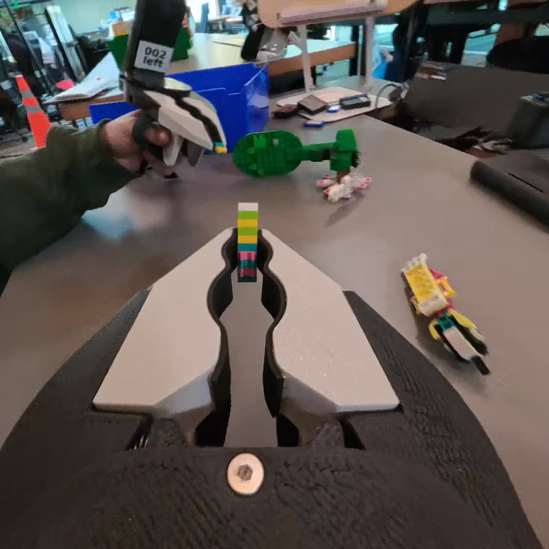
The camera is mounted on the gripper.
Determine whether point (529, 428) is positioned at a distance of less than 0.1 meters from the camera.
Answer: no
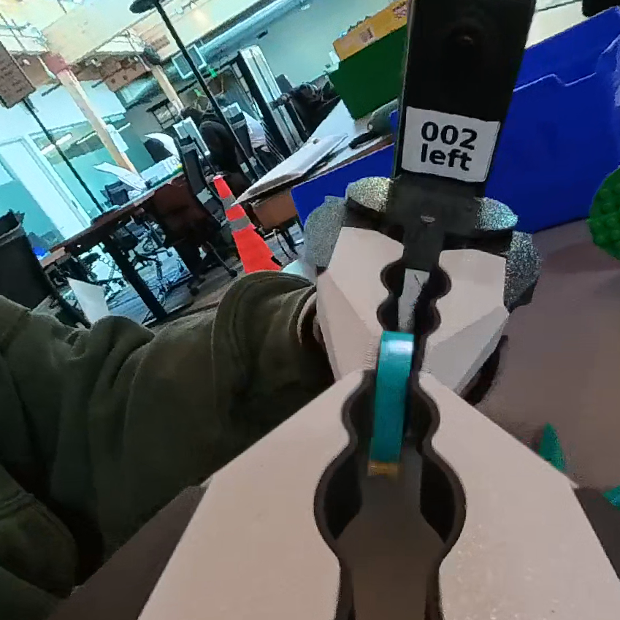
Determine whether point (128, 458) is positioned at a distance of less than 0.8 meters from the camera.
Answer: yes
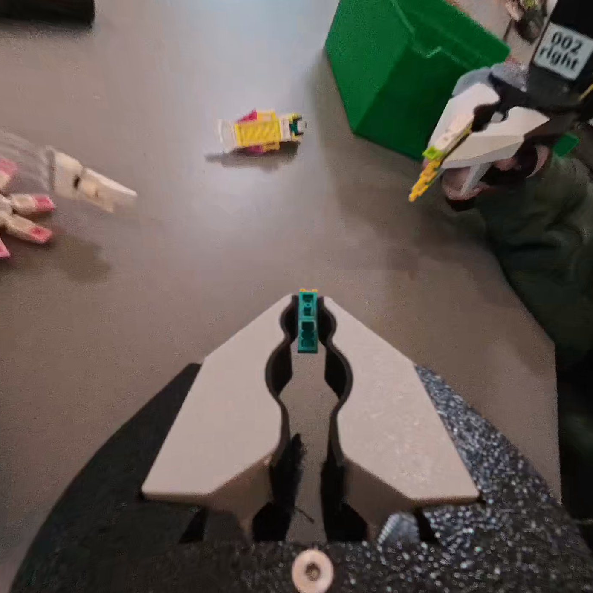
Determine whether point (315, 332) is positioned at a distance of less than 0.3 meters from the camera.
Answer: yes
